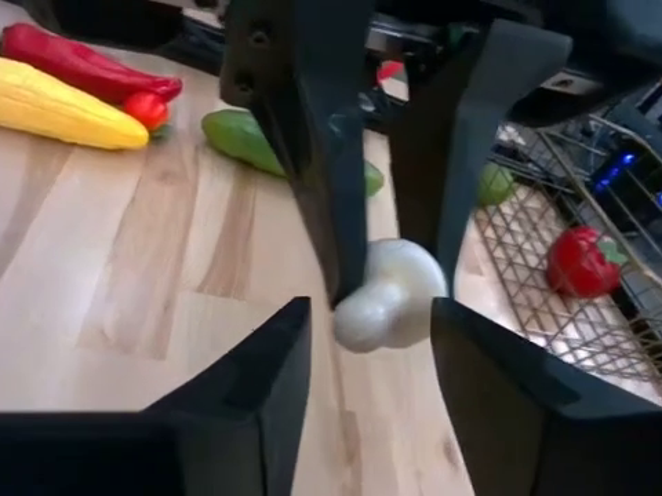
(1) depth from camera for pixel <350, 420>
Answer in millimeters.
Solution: 259
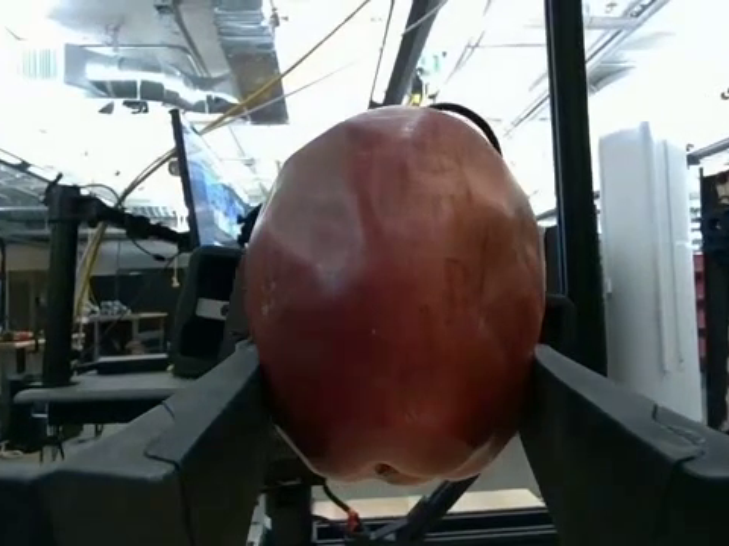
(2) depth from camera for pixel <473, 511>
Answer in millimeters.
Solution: 640
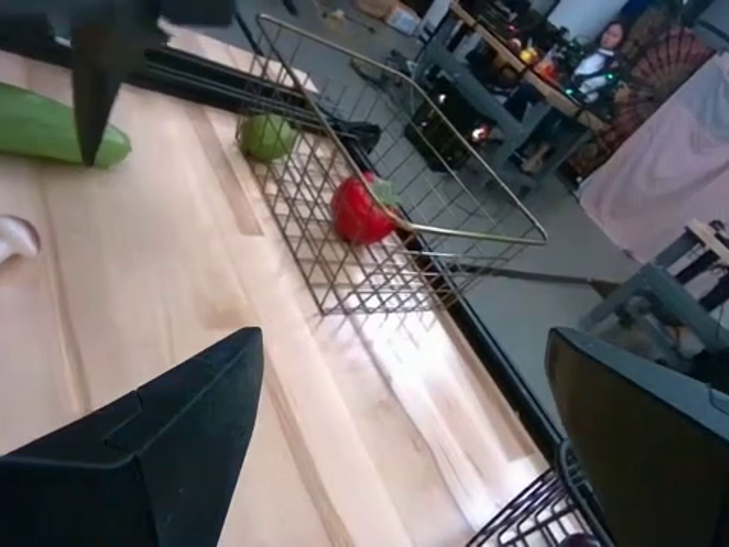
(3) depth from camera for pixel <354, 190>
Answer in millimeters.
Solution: 477
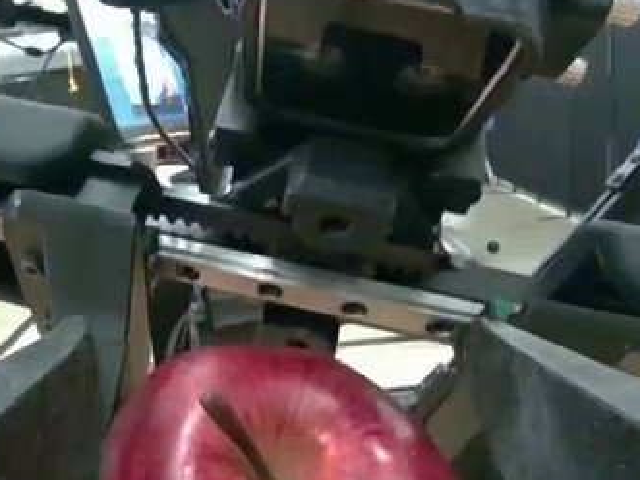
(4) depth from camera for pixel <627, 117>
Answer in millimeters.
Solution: 3935
